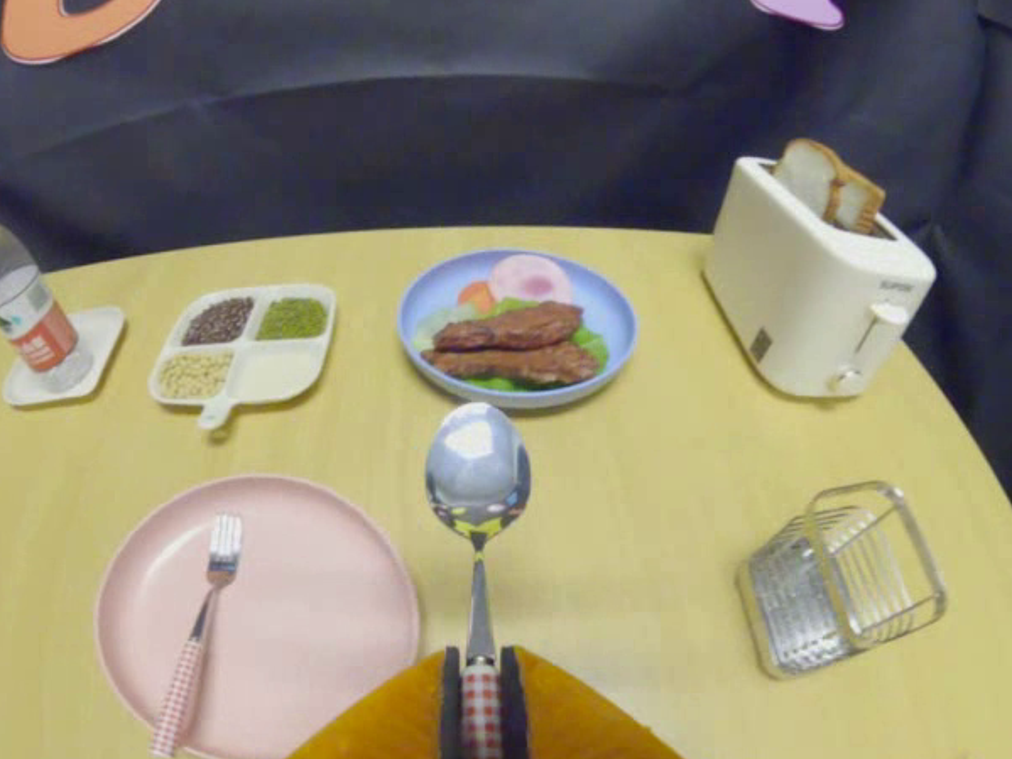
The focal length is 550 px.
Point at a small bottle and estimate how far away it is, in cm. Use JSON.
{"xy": [32, 338], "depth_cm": 35.7}
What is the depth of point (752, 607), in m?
0.298
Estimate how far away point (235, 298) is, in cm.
49.7
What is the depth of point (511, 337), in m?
0.423
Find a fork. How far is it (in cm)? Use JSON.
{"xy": [227, 533], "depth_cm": 33.0}
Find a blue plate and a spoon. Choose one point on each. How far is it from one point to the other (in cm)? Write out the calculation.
Blue plate: at (610, 318), depth ≈ 48.4 cm
Spoon: at (475, 457), depth ≈ 17.0 cm
Gap across the image ≈ 16.9 cm
Depth gap = 48.4 - 17.0 = 31.4 cm
Distance = sqrt(gap across the image^2 + depth gap^2) = sqrt(16.9^2 + 31.4^2) = 35.7 cm
